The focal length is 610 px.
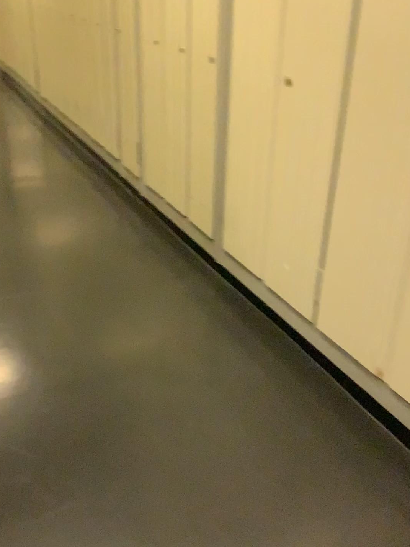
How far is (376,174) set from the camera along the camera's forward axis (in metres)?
1.74

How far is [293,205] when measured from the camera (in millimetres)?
2151

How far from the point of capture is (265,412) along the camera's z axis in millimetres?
2055

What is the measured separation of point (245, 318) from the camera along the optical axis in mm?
2580

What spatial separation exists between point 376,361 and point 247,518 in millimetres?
625

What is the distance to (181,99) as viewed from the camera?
2.84m

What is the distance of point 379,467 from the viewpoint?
1841 millimetres

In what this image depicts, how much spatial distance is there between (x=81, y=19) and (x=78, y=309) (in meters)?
2.29

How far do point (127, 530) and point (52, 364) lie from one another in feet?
2.75

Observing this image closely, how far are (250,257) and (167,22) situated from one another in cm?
119

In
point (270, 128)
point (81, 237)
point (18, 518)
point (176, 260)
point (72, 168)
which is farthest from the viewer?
point (72, 168)

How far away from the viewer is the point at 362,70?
5.65ft

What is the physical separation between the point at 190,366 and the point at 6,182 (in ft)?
7.84

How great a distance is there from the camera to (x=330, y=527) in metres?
1.64

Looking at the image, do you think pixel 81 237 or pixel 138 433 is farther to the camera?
pixel 81 237

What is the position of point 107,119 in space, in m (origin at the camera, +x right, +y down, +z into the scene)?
(-0.63, -0.98, 3.92)

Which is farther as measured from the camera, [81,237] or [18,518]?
[81,237]

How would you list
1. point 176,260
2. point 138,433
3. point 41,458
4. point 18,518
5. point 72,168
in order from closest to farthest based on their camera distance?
point 18,518 → point 41,458 → point 138,433 → point 176,260 → point 72,168

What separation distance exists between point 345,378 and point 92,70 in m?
2.80

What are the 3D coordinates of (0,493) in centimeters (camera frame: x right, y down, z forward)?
(-58, 62, 169)

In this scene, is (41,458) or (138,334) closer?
(41,458)

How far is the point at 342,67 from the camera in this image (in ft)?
5.89

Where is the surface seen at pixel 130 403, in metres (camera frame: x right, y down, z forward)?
(-0.26, 0.45, 2.07)
